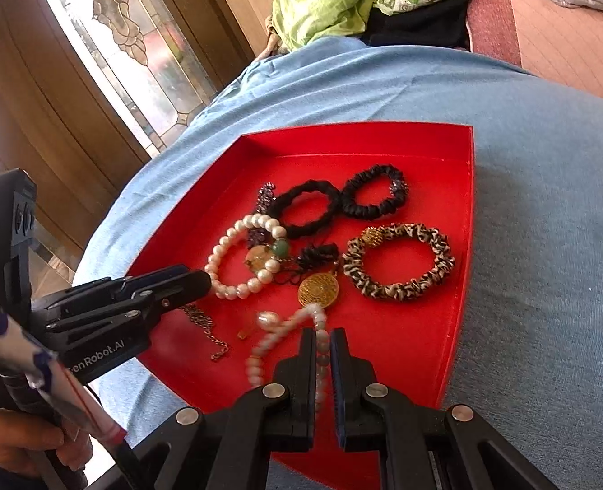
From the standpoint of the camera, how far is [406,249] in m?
0.16

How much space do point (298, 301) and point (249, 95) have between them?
0.47 meters

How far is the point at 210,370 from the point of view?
0.15 meters

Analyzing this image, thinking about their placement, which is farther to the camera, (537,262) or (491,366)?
(537,262)

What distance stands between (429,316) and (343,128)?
176 mm

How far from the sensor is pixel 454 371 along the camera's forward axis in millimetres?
108

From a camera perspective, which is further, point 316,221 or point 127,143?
point 127,143

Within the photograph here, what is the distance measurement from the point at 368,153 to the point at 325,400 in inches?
7.98

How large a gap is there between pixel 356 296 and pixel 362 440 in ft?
0.31

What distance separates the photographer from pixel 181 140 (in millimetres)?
443

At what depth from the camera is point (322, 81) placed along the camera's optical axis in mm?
402

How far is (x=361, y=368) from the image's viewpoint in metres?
0.09

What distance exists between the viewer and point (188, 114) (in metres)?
0.90

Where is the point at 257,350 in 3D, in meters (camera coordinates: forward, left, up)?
(0.150, 0.026, -0.061)

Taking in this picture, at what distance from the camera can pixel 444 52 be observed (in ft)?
1.16

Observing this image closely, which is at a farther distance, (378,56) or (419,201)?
(378,56)

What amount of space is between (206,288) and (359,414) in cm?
13.7

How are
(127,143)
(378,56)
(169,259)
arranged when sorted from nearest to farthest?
(169,259) < (378,56) < (127,143)

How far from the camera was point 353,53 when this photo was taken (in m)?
0.41

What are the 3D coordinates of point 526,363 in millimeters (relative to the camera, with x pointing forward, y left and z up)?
(93, -109, -56)

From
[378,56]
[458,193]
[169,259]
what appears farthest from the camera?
[378,56]

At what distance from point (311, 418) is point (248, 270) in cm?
13.6

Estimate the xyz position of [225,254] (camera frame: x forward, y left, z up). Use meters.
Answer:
(0.216, 0.061, -0.007)
